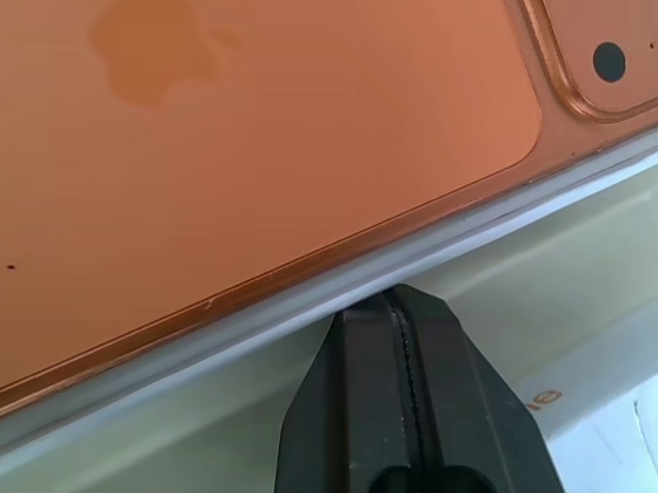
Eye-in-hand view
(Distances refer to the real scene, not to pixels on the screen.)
1. Length of the straight line joining point (352, 326) and point (372, 7)? Reply in plain English.
The direct distance between point (352, 326) and point (372, 7) works out to 4.9 cm.
2. How far is point (3, 464) from where the picture was taken? Reply in plain English.
The camera sees point (3, 464) at a depth of 7.2 cm.
3. What distance is point (372, 7) from the camera at? Reply in plain English.
Point (372, 7) sits 8.4 cm from the camera.
4. Can you tell how far point (199, 420) is from the camera? Reply in plain English.
The camera is separated from point (199, 420) by 9.0 cm.
5. How much distance separates the camera from point (220, 33)? Reply in plain English.
The camera's distance to point (220, 33) comes out to 8.0 cm.
6. Along the viewing direction, how far away is point (331, 92)? Reply in plain English.
The depth of point (331, 92) is 8.2 cm.
7. What is the direct line distance between point (199, 420) and point (331, 92)? Reply in plain English.
From point (199, 420) to point (331, 92) it is 5.7 cm.
8. What's the depth to point (352, 326)? Reply in plain English.
Point (352, 326) sits 7.4 cm from the camera.
